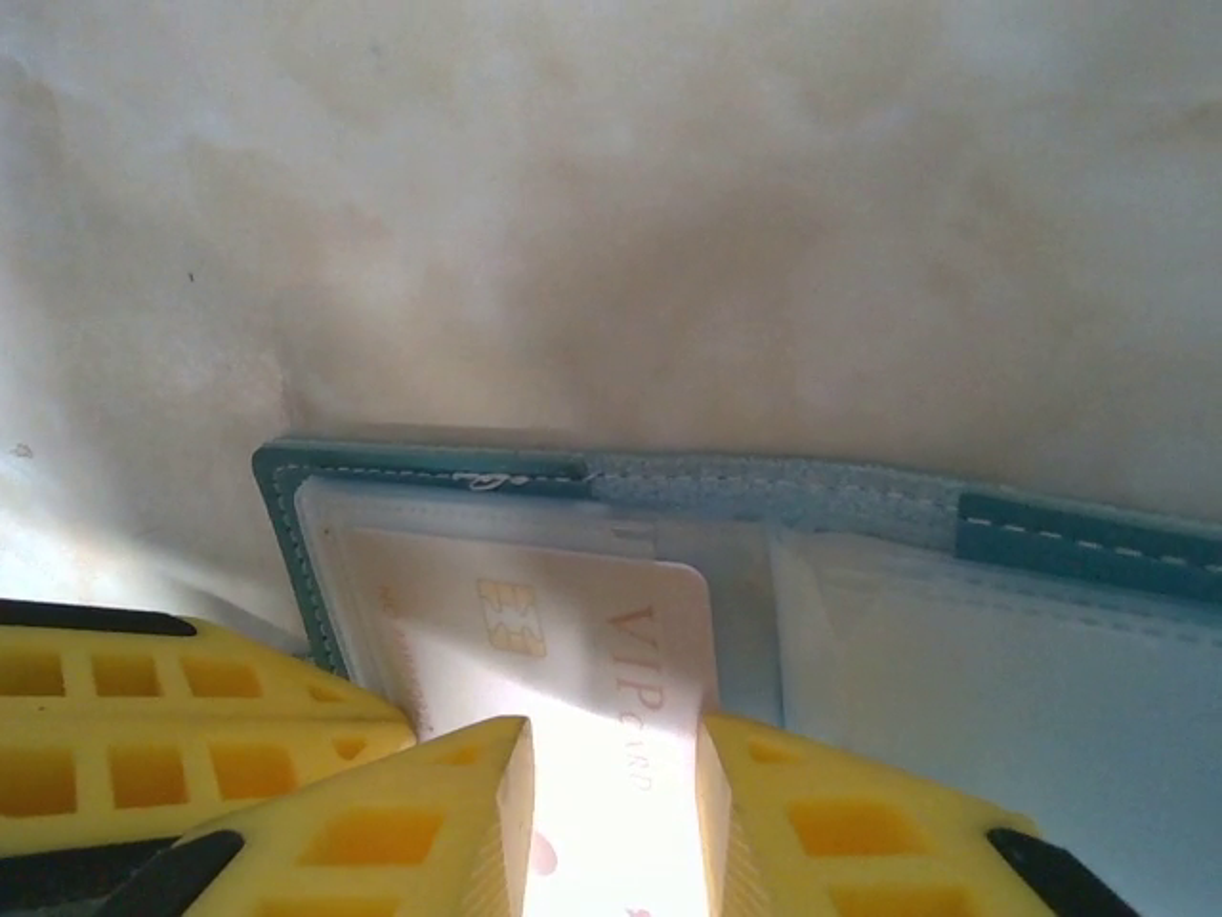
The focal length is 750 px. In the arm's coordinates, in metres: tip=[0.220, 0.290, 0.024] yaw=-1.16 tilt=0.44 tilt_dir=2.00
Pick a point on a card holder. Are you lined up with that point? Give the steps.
Card holder: pixel (1007, 644)
Spot straight below the gripper: (637, 715)
Error right in the image: about 0.041 m
Error up in the image: about 0.021 m
Image right, in the arm's axes = (cos(yaw), sin(yaw)) = (cos(-1.16), sin(-1.16)) = (0.399, -0.917)
Image up, in the arm's axes = (-sin(yaw), cos(yaw)) = (0.917, 0.399)
Move = error right * image right + error up * image up = 0.041 * (0.399, -0.917) + 0.021 * (0.917, 0.399) = (0.036, -0.029) m
Target = tip + move = (0.220, 0.290) + (0.036, -0.029) = (0.256, 0.261) m
Distance to move = sqrt(0.036^2 + (-0.029)^2) = 0.046 m
Lined up (within 0.02 m)? 0.046 >= 0.02, so no
